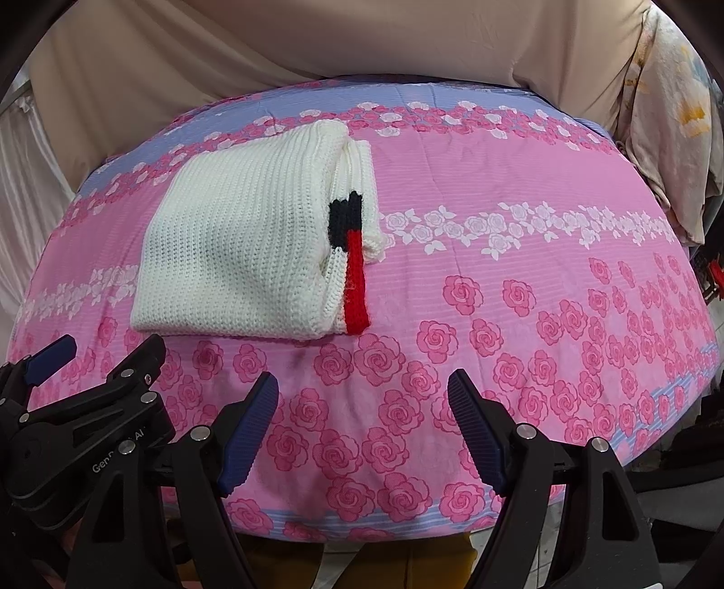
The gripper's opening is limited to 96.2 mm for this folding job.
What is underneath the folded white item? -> The folded white item is lying on a pink cloth patterned with roses.
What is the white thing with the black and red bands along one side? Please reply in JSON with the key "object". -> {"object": "folded knitted garment"}
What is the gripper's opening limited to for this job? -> The gripper's opening is limited to 96.2 mm.
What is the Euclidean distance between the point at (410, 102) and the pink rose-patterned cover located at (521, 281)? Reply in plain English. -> The estimated distance from the pink rose-patterned cover located at (521, 281) to the point at (410, 102) is 402 mm.
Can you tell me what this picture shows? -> A folded white knitted garment with black and red bands lies on a pink rose-patterned cloth, with black gripper fingers in the foreground.
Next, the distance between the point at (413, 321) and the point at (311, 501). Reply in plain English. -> distance from the point at (413, 321) to the point at (311, 501) is roughly 160 mm
